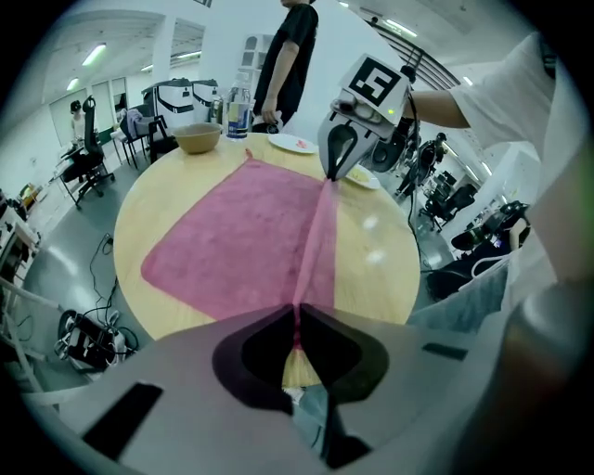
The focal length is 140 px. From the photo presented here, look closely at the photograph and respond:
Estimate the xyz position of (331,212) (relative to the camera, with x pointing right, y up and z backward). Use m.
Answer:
(0.060, 0.038, -0.223)

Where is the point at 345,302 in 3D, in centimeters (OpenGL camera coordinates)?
(5.4, -7.2, -13.8)

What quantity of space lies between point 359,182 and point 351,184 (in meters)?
0.024

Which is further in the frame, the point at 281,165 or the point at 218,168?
the point at 281,165

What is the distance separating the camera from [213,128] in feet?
0.837

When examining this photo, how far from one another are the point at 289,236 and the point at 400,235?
9.05 inches

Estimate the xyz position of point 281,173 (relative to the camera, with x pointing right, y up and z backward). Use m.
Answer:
(-0.026, 0.121, -0.257)

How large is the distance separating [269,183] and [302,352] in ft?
0.784

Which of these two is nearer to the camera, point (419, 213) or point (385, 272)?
point (385, 272)

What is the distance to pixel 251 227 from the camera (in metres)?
0.164

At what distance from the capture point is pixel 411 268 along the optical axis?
0.640ft

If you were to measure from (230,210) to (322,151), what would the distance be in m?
0.178

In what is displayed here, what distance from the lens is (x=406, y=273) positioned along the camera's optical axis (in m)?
0.187

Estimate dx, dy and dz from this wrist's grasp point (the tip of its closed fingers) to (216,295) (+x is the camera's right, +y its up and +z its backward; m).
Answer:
(-0.078, 0.001, 0.000)

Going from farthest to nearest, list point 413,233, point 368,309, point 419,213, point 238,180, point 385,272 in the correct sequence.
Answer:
point 419,213, point 413,233, point 238,180, point 385,272, point 368,309

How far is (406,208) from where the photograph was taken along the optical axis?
217.2cm

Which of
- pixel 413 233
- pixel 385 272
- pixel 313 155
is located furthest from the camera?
pixel 313 155

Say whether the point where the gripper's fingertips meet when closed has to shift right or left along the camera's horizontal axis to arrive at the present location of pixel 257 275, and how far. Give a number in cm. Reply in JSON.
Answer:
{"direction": "left", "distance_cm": 4.5}

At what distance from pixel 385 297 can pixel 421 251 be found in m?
2.071

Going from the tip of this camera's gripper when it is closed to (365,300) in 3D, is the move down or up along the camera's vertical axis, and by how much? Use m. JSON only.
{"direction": "down", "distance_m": 0.021}

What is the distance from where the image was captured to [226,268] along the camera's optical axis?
5.02 inches

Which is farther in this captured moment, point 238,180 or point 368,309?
point 238,180

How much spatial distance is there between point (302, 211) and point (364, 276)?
0.123m

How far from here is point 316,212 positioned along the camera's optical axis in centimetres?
21.1

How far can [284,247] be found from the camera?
0.160m

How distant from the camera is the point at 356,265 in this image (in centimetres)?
17.2

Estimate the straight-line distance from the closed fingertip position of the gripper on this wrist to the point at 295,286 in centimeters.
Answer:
2.7
